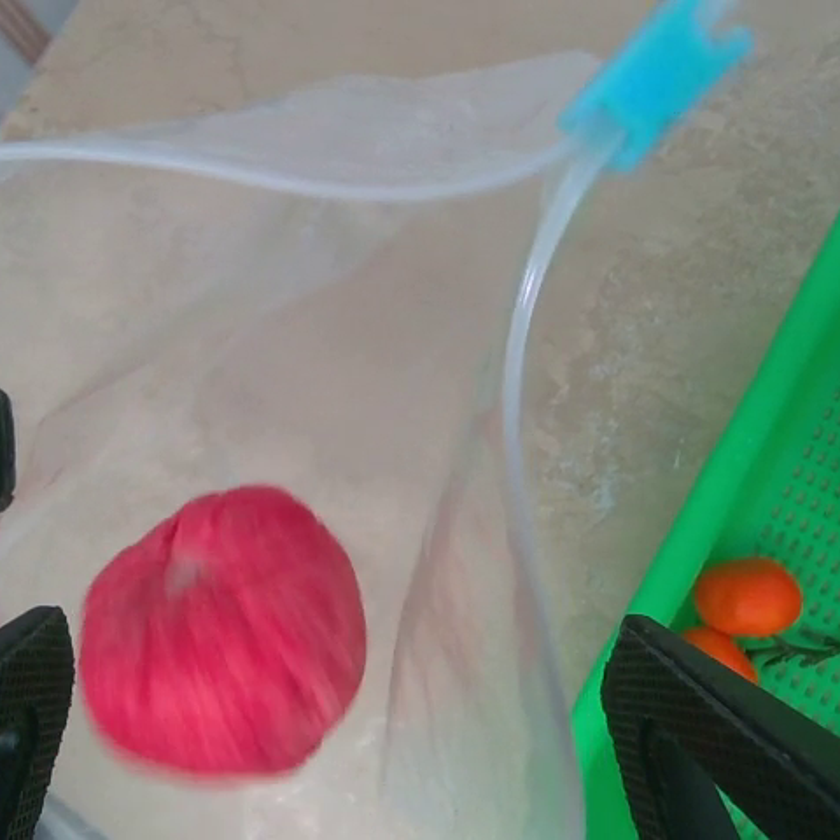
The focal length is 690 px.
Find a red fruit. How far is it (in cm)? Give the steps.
Pixel: (223, 630)
Opposite edges: (222, 492), (222, 776)
Span in pixels = 776 − 492 = 284 px
Physical span ≈ 6.5 cm
Distance from the camera = focal length × physical span ÷ span in pixels = 690 × 6.5 ÷ 284 = 15.8 cm
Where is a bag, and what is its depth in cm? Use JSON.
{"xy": [303, 317], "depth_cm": 44.8}
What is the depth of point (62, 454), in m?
0.469
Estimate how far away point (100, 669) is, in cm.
15.5
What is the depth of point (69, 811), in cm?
40.5
